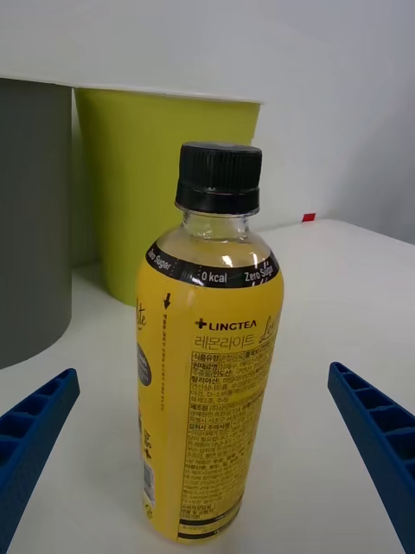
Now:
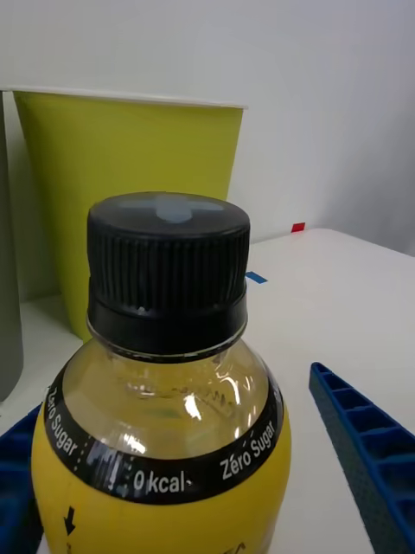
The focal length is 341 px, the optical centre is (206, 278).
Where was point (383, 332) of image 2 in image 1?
[381, 303]
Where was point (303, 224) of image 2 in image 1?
[314, 214]
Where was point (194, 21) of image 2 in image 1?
[218, 27]
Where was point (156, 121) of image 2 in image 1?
[190, 112]
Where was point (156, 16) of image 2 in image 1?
[186, 24]
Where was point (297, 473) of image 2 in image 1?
[299, 397]
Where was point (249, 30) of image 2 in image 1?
[267, 35]
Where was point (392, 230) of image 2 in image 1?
[402, 224]
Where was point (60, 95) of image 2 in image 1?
[116, 91]
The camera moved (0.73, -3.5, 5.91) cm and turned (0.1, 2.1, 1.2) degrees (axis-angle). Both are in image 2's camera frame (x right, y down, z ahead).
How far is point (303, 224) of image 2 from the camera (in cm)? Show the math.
In image 1: (314, 214)
Lens distortion: small
Without the rotation = (314, 214) rotated by (-0.1, -2.1, -1.2) degrees = (299, 213)
Shift in y = 213 - 224 = -11 px
Pixels from centre = 213 - 278 = -65 px
Depth = (focal length · move down - pixels from centre · move ahead) / shift = (341 · (-3.5) - (-65) · 5.91) / (-11) = (-1193.5 - (-384.15)) / (-11) = -809.35 / (-11) = 73.6 cm
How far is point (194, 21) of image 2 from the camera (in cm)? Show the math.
In image 1: (218, 27)
Lens distortion: small
Without the rotation = (218, 27) rotated by (-0.1, -2.1, -1.2) degrees = (200, 28)
Shift in y = 28 - 21 = 7 px, too small to triangulate
Depth ≈ 41.9 cm
